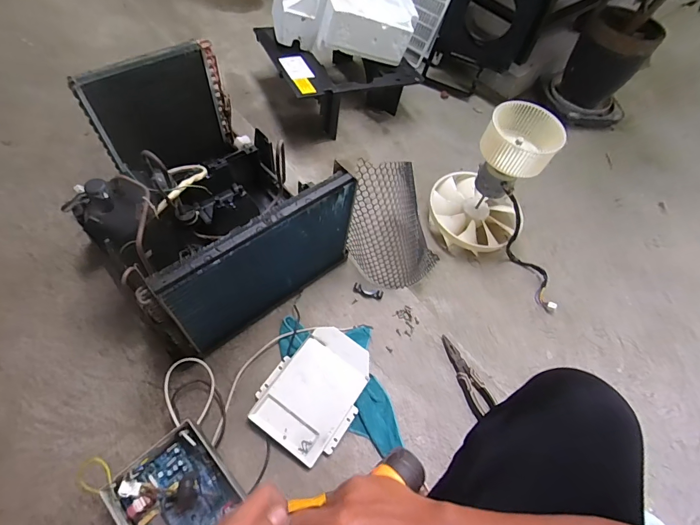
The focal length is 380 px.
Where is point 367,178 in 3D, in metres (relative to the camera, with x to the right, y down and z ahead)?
(0.034, -0.160, 0.725)

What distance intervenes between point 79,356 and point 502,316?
996 mm

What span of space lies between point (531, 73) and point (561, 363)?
1048 millimetres

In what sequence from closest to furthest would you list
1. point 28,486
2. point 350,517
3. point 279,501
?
point 350,517, point 279,501, point 28,486

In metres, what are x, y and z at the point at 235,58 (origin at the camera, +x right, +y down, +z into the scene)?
(-0.448, -0.799, 1.491)

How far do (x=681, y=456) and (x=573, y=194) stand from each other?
0.80 m

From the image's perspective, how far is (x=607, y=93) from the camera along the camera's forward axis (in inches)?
51.26

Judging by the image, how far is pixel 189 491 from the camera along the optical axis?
58.9 cm

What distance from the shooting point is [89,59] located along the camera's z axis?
4.021ft

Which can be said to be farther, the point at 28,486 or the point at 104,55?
the point at 104,55

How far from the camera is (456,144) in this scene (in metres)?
1.29

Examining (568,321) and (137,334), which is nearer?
(137,334)

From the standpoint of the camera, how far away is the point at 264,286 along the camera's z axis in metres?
0.76

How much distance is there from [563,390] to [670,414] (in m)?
0.78

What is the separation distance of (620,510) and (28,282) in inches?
43.55

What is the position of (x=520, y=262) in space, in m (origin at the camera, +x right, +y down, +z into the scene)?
(0.493, 0.000, 1.096)

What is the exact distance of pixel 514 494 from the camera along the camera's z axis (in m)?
0.45

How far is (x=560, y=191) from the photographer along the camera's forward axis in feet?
4.29

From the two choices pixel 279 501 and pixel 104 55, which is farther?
pixel 104 55

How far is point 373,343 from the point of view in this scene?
2.759 feet

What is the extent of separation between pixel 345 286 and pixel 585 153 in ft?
3.26

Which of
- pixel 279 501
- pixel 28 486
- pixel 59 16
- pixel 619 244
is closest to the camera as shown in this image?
pixel 279 501

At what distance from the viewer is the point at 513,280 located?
1.08 metres
